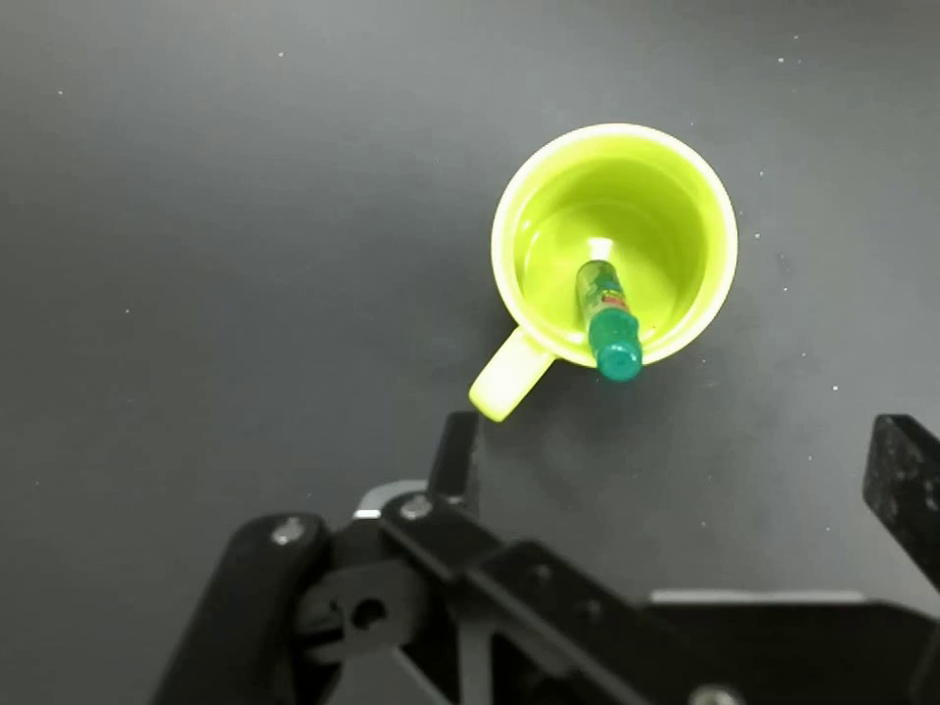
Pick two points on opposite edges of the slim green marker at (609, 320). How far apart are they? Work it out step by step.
True span ≈ 1.6 cm
Endpoints: (586, 327), (632, 314)
Apparent span = √((632 − 586)² + (327 − 314)²) = 48 px
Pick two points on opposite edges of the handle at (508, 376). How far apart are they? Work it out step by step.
True span ≈ 1.8 cm
Endpoints: (490, 361), (527, 391)
Apparent span = √((527 − 490)² + (391 − 361)²) = 48 px
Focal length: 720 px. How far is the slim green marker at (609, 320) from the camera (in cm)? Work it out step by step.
Distance = focal length × true span ÷ apparent span = 720 × 1.6 ÷ 48 = 24.0 cm
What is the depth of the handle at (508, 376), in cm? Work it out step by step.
Distance = focal length × true span ÷ apparent span = 720 × 1.8 ÷ 48 = 27.0 cm
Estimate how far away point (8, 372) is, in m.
0.354
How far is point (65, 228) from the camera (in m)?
0.353
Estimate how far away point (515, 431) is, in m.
0.349
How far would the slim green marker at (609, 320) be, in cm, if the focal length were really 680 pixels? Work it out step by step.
Distance = focal length × true span ÷ apparent span = 680 × 1.6 ÷ 48 = 22.7 cm
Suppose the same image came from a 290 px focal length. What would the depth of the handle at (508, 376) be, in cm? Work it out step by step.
Distance = focal length × true span ÷ apparent span = 290 × 1.8 ÷ 48 = 10.9 cm
